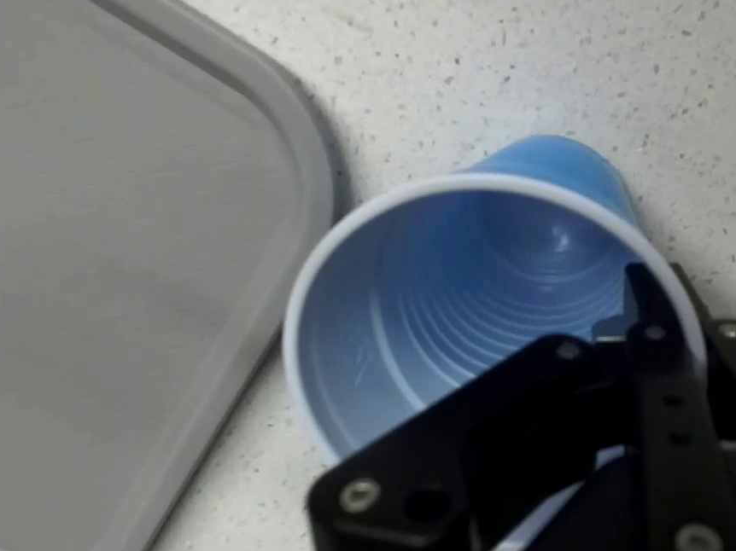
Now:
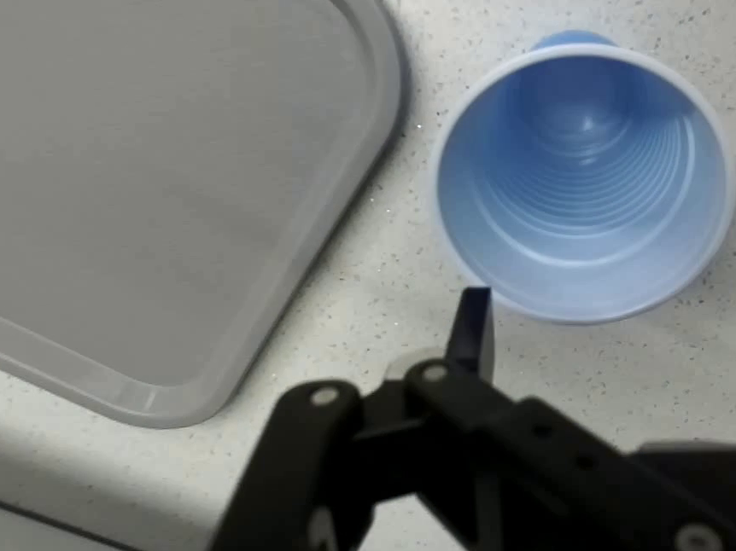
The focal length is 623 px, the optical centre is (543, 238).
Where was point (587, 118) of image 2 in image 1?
[564, 235]
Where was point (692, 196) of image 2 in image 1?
hidden
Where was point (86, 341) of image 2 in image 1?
out of view
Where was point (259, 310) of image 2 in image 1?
[165, 469]
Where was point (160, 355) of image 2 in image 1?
[45, 523]
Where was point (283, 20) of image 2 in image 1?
[190, 122]
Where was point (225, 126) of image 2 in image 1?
[122, 248]
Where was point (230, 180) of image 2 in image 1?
[130, 312]
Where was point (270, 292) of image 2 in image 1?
[177, 448]
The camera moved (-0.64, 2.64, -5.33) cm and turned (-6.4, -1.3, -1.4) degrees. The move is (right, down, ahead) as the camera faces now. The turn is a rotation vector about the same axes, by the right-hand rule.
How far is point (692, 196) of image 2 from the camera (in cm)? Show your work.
In image 1: hidden, so can't triangulate
Depth by eye ~ 21.5 cm
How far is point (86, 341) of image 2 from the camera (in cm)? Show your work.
In image 1: out of view, so can't triangulate
Depth by eye ~ 36.3 cm
